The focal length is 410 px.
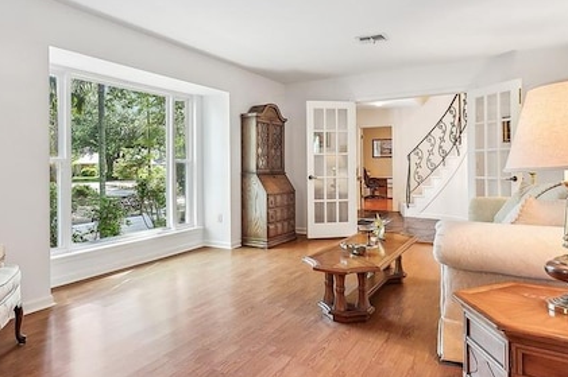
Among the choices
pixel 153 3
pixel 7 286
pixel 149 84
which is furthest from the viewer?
pixel 149 84

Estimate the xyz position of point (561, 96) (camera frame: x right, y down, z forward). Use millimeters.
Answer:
(974, -334, 1596)

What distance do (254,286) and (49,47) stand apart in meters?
2.74

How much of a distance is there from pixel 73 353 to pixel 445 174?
7.89m

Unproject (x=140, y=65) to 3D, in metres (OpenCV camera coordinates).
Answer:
(-1.46, -1.26, 4.01)

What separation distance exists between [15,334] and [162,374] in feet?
3.85

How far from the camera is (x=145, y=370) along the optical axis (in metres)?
2.26

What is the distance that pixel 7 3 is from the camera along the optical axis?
277 centimetres

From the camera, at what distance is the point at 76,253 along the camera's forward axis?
3885 mm

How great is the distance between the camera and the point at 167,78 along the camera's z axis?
444cm

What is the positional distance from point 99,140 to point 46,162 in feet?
3.85

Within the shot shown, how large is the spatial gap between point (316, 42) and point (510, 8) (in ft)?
5.93

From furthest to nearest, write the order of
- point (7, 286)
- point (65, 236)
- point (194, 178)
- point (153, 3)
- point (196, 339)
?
point (194, 178) → point (65, 236) → point (153, 3) → point (196, 339) → point (7, 286)

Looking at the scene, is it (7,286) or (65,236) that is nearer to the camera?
(7,286)

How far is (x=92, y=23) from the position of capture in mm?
3457

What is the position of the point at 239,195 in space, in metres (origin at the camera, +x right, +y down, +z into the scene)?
(-0.65, 0.10, 5.84)

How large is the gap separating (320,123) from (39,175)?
4298 mm

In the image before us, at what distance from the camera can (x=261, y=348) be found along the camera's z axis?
261 cm

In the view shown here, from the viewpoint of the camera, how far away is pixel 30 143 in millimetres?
3015

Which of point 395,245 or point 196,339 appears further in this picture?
point 395,245

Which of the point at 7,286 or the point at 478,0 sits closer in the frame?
the point at 7,286

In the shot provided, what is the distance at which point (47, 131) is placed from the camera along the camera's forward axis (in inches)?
124

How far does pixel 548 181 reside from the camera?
17.4 feet
